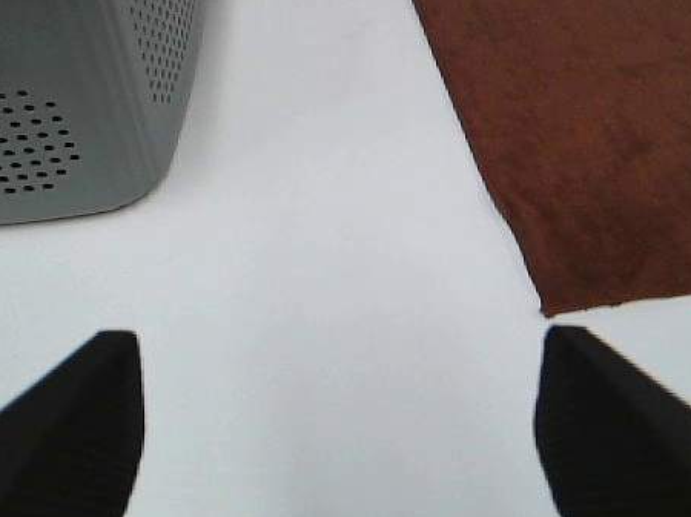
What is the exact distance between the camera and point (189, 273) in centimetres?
42.9

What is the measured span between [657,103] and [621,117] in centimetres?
3.0

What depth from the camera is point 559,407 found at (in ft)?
0.373

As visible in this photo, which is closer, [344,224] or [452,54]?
[344,224]

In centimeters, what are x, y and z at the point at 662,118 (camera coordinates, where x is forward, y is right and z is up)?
(49.6, 20.8, 9.2)

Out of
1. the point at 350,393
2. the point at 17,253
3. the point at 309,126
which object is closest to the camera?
the point at 350,393

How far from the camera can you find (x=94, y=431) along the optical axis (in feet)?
0.331

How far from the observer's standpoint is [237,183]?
1.532 ft

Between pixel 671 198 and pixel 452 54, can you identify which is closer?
pixel 671 198

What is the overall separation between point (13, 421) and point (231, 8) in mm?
526

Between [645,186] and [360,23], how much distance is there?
0.237m

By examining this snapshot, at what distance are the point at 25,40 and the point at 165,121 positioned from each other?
0.123m

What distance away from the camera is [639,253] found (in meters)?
0.434

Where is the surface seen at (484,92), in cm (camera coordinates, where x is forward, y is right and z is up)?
(51.1, 9.5, 11.3)

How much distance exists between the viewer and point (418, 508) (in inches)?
13.99

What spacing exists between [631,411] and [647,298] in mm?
349

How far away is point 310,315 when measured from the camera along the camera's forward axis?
0.412 m

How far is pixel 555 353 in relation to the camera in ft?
0.376

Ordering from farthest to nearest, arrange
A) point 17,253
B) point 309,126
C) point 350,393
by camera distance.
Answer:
point 309,126 → point 17,253 → point 350,393

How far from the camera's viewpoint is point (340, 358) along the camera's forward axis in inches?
15.67

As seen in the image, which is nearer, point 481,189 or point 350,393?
point 350,393

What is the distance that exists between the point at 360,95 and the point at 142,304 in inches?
8.06

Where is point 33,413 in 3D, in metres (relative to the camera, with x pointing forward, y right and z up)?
(0.091, -0.037, -0.018)
